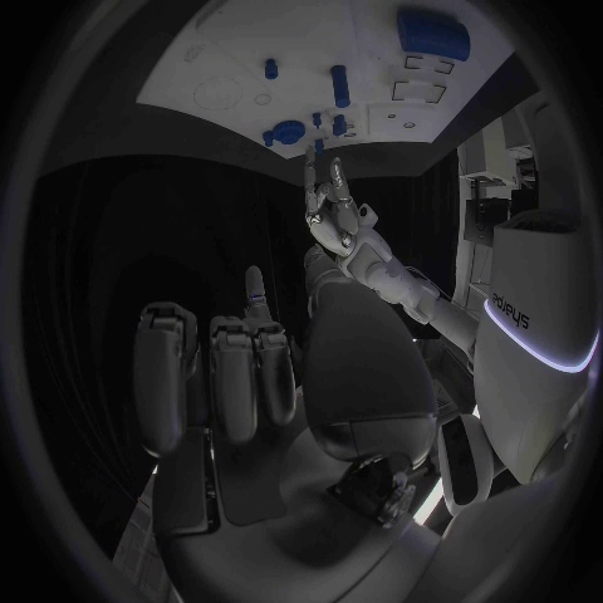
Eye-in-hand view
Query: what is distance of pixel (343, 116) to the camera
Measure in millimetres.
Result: 207
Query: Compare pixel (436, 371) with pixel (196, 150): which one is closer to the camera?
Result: pixel (196, 150)
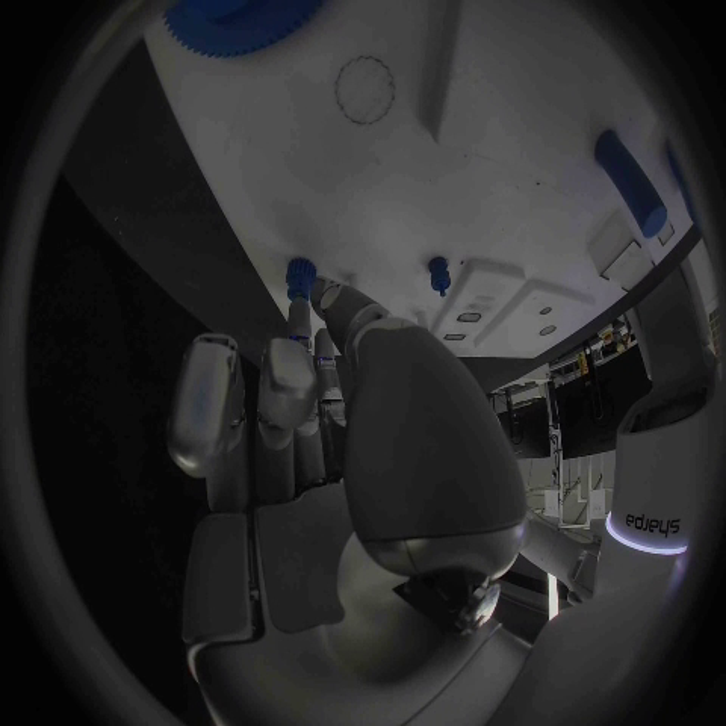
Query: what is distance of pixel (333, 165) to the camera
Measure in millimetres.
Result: 79
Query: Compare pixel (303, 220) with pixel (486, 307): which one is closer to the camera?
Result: pixel (303, 220)
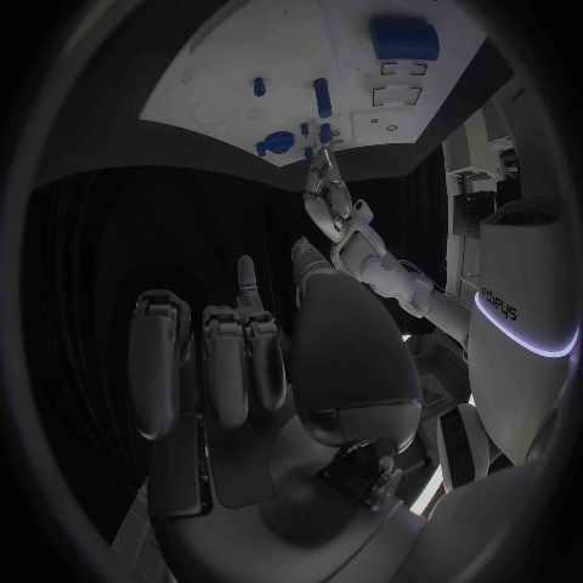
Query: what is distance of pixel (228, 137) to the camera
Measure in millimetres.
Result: 238
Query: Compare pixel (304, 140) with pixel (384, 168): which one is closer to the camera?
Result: pixel (304, 140)
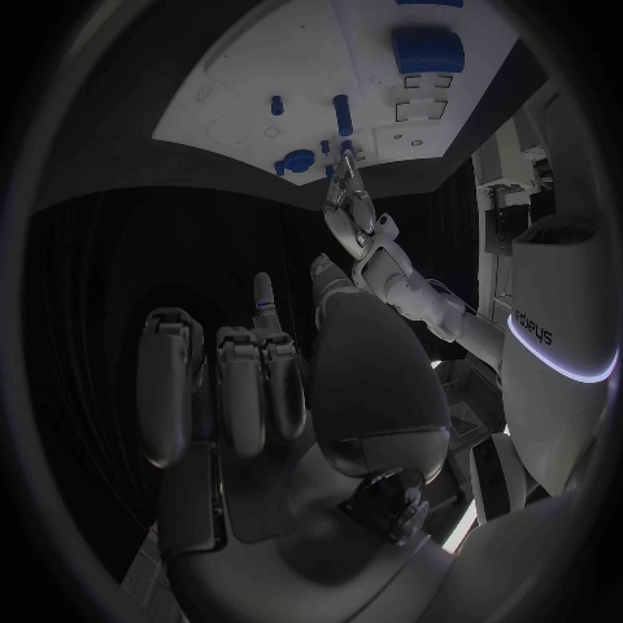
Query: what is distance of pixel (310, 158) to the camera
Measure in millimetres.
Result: 280
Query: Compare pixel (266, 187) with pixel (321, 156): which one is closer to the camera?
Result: pixel (321, 156)
